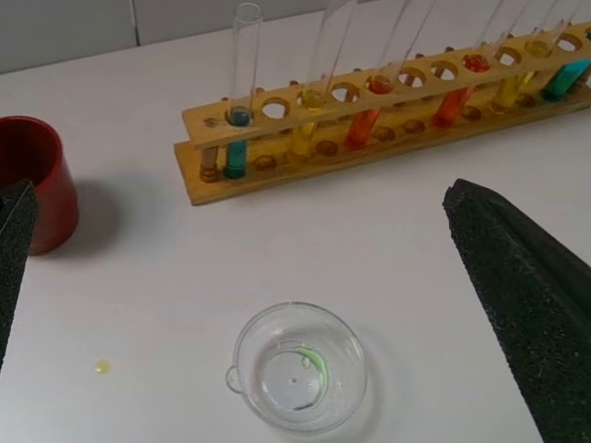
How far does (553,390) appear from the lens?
9.6 cm

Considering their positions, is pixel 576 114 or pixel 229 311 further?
pixel 576 114

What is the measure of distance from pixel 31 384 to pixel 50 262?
101mm

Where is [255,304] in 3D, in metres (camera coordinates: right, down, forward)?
(-0.033, 0.066, 0.421)

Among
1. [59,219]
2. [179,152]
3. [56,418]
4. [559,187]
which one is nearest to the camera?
[56,418]

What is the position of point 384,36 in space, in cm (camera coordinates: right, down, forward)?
(9.6, -20.7, 60.8)

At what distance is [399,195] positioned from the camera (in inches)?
19.52

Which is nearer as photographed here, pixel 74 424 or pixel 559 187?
pixel 74 424

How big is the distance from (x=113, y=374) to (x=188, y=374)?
56 millimetres

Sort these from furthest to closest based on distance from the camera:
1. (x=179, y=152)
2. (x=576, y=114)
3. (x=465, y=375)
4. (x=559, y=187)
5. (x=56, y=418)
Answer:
(x=576, y=114) → (x=559, y=187) → (x=179, y=152) → (x=465, y=375) → (x=56, y=418)

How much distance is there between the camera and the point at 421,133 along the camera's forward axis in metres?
0.523

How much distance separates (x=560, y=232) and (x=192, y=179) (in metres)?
0.319

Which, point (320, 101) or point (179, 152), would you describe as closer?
point (320, 101)

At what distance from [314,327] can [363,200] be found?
13.2 cm

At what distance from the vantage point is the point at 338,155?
1.628ft

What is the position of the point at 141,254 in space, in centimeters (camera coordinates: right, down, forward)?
(-13.0, 2.8, 42.8)

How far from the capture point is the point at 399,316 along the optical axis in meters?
0.433

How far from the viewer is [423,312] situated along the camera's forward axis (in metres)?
0.438

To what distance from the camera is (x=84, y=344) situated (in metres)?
0.382

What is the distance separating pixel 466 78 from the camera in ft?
1.507

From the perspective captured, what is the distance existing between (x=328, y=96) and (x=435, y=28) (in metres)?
0.261

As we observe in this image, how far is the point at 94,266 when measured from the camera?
0.416 metres

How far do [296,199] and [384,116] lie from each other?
12.5 centimetres
